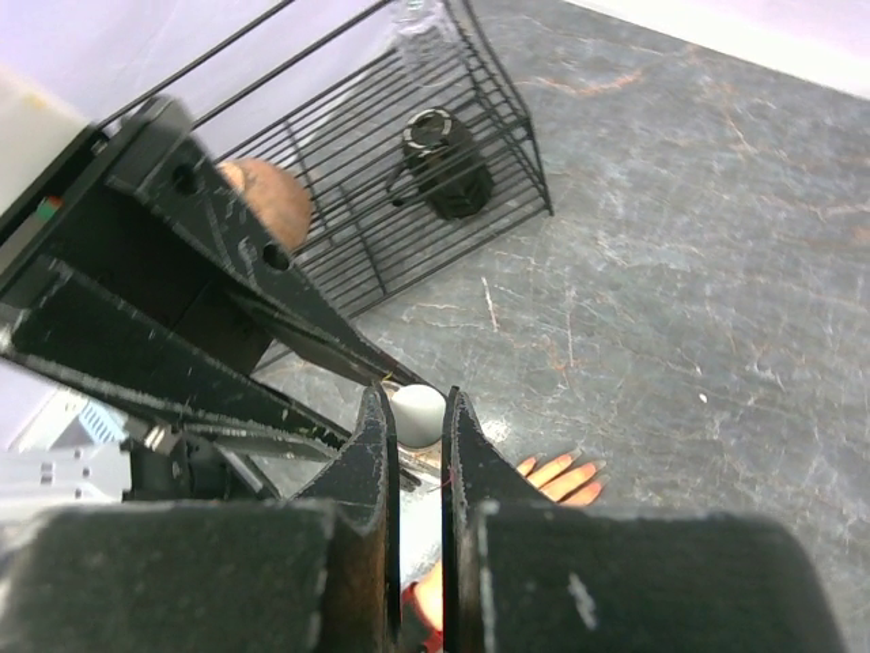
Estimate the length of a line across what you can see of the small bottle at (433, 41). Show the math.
Physical size ≈ 6.1 cm
Opposite edges: (395, 45), (458, 39)
Size in the image = √((458 - 395)² + (45 - 39)²) = 63 px
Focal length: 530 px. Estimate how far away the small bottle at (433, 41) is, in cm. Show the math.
Distance from the camera = focal length · physical size / size in the image = 530 · 6.1 / 63 = 51.3 cm
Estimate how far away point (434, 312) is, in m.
0.610
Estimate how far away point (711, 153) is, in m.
0.567
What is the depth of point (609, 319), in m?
0.545
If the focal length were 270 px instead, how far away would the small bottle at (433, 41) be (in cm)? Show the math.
Distance from the camera = focal length · physical size / size in the image = 270 · 6.1 / 63 = 26.1 cm
